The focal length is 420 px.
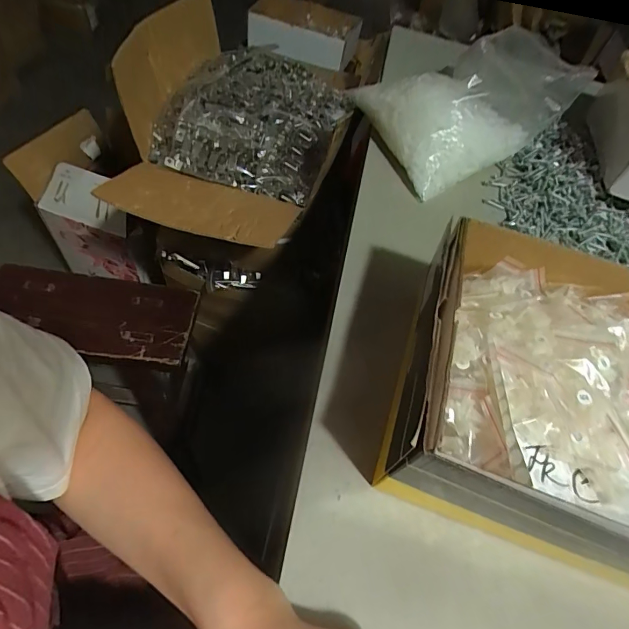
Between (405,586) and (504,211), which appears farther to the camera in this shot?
(504,211)

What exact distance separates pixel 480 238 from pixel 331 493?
0.237m

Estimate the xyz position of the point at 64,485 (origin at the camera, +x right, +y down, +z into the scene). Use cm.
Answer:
(-17.9, 12.3, 30.1)

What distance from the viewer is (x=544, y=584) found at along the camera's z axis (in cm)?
30.3

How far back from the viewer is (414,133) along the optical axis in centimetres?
51.4

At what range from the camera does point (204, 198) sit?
2.191ft

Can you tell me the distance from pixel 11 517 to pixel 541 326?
0.359 meters

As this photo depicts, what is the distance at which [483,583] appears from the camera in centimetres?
29.9

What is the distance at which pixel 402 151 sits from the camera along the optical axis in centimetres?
52.6

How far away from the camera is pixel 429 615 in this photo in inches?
11.17

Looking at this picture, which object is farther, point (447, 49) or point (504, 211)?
point (447, 49)

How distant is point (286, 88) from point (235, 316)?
0.464m

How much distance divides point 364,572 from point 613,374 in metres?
0.225

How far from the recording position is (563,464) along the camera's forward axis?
0.278 metres

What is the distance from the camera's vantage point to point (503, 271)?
0.349 m

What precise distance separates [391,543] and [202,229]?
467mm

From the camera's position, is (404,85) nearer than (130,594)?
No

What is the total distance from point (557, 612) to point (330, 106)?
780 millimetres

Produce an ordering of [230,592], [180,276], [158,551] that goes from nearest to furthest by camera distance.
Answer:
1. [230,592]
2. [158,551]
3. [180,276]

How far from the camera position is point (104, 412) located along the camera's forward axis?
35.1 centimetres

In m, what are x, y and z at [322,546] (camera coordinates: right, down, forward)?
(0.006, 0.164, 0.297)

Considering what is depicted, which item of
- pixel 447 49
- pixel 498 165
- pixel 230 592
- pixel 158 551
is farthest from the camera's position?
pixel 447 49

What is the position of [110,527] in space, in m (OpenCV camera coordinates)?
(-0.145, 0.152, 0.299)
